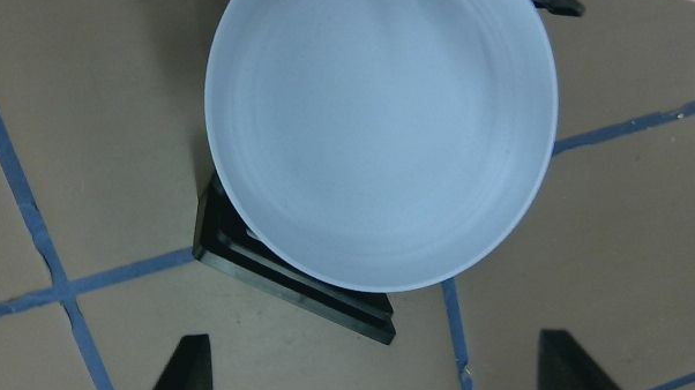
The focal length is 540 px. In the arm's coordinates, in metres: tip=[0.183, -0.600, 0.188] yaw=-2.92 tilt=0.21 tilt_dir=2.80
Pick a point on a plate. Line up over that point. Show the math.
Plate: pixel (380, 82)
Going straight down, the gripper lands at: (303, 197)
Error right in the picture ≈ 0.051 m
Error up in the picture ≈ 0.061 m
Picture right, in the arm's axes = (cos(yaw), sin(yaw)) = (cos(-2.92), sin(-2.92)) = (-0.976, -0.220)
Picture up, in the arm's axes = (-sin(yaw), cos(yaw)) = (0.220, -0.976)
Move = error right × picture right + error up × picture up = 0.051 × (-0.976, -0.220) + 0.061 × (0.220, -0.976) = (-0.036, -0.071) m
Target = tip + move = (0.183, -0.600) + (-0.036, -0.071) = (0.147, -0.671) m
Length of the move = √((-0.036)² + (-0.071)²) = 0.080 m
Already lined up (within 0.02 m)? 0.080 ≥ 0.02, so no
